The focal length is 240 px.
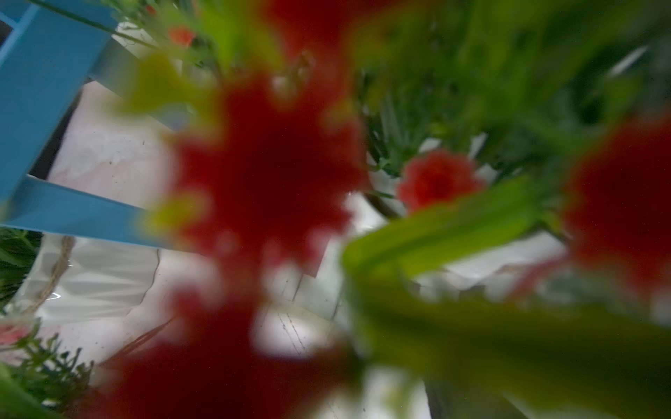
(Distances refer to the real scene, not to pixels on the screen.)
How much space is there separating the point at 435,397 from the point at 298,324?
4.28 inches

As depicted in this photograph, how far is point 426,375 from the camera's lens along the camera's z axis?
71 mm

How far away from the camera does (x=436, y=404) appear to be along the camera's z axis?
8.1 cm

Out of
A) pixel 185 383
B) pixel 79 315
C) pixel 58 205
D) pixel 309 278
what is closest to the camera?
pixel 185 383

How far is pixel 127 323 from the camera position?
221 mm

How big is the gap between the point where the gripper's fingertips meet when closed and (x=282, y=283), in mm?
81

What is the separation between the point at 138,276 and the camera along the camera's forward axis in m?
0.233

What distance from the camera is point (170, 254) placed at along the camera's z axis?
228mm

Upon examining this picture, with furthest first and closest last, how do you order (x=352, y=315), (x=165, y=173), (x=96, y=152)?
(x=96, y=152) → (x=165, y=173) → (x=352, y=315)

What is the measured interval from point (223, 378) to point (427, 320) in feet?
0.208

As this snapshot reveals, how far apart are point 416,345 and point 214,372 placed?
0.200ft

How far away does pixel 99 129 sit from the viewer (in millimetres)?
337

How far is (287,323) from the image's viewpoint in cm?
17.4

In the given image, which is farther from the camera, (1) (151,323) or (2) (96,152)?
(2) (96,152)

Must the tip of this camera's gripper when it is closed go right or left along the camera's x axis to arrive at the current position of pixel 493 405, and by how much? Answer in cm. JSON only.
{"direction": "right", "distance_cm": 4.0}

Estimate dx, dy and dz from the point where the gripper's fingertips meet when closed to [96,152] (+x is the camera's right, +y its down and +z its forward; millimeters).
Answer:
(-325, -119, 227)

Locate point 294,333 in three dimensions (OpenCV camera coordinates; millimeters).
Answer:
(-27, 87, 170)

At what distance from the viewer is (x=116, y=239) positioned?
134mm

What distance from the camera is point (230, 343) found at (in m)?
0.076

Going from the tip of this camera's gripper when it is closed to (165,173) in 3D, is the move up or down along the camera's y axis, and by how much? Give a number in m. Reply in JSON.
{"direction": "up", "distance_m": 0.085}

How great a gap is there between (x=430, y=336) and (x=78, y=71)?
0.564ft

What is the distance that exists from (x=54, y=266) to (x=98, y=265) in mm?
29

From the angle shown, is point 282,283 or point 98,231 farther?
point 282,283

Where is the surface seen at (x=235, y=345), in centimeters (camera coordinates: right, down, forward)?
(-3.1, 4.3, 7.7)

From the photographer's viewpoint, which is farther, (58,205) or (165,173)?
(165,173)

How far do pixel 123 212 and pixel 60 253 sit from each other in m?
0.090

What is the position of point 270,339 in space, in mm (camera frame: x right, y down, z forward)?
(-46, 93, 174)
